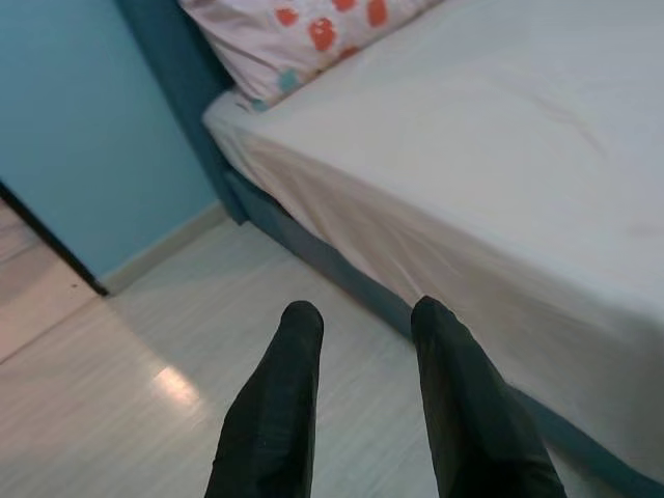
How far would I have to move to get from the surface at (609, 156) to the surface at (522, 217) in a straight line?
(1) 2.2 cm (2) 8.1 cm (3) 4.2 cm (4) 15.7 cm
Answer: 4
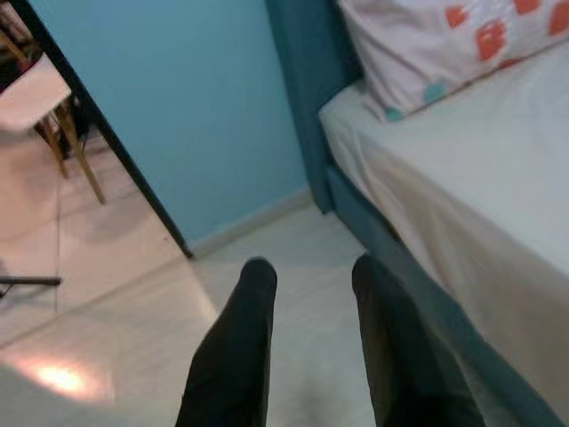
How far would I have to move to get from the surface at (469, 61) to the surface at (303, 129) in a straight line?
(1) 40.8 cm (2) 18.7 cm
Answer: 1
